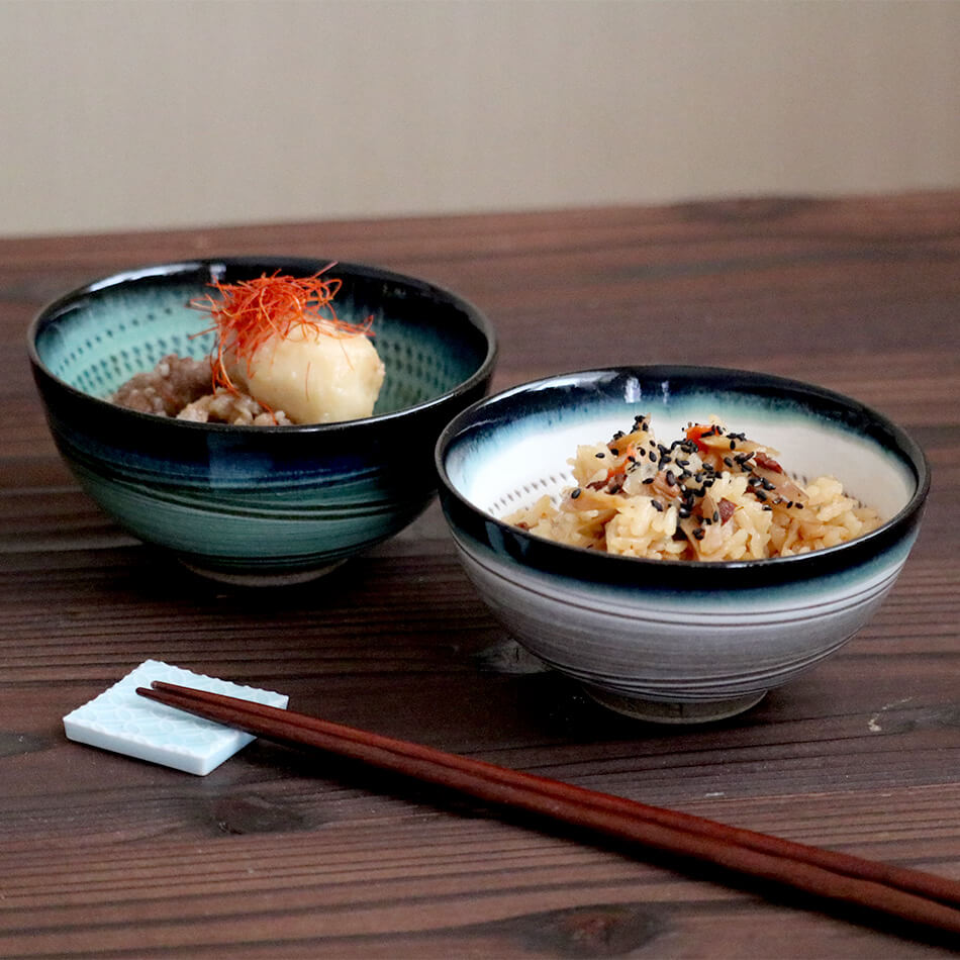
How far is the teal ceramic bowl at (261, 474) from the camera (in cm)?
76.4
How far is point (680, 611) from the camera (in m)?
0.689
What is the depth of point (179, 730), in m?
0.707
